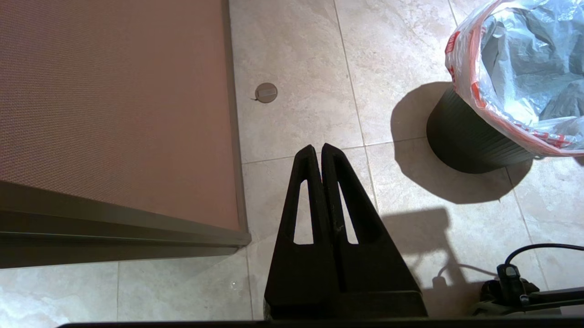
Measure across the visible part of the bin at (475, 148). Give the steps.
Actual size ≈ 18.1 cm
Endpoints: (431, 112), (499, 168)
Apparent size = √((499 - 431)² + (168 - 112)²) = 88 px
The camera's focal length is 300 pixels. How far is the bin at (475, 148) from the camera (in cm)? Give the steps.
Depth = focal length · actual size / apparent size = 300 · 18.1 / 88 = 61.7 cm
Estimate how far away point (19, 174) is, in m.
0.15
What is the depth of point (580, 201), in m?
0.64
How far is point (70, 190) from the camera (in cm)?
18.4
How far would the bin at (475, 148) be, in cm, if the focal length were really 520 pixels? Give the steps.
Depth = focal length · actual size / apparent size = 520 · 18.1 / 88 = 107.0 cm
